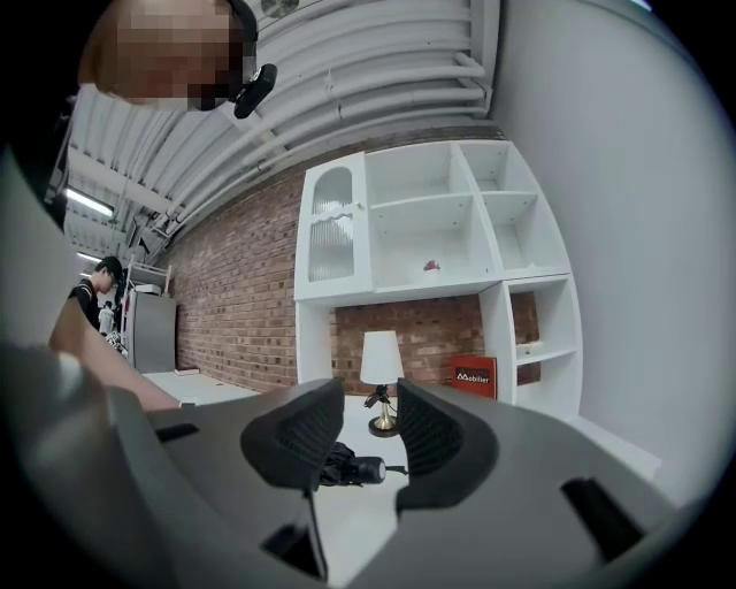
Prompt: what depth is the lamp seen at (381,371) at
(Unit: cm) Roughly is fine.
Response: It's about 56 centimetres away.

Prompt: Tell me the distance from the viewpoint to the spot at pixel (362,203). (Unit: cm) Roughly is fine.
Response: The camera is 61 centimetres from the spot at pixel (362,203).

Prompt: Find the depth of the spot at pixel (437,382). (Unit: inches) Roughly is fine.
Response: It's roughly 29 inches from the lens.

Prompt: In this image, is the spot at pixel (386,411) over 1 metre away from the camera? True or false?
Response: false

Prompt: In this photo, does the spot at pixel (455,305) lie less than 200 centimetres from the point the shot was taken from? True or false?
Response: true

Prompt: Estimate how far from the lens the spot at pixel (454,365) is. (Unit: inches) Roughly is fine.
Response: Its depth is about 25 inches.

